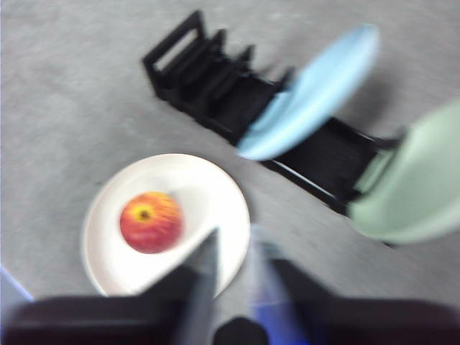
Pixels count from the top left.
> Panning which way, left or right, would be a mistake if you want the apple at pixel [151, 219] centred in the shot?
right
> Would the apple at pixel [151, 219] have to move leftward in the picture to reach its centre?
no
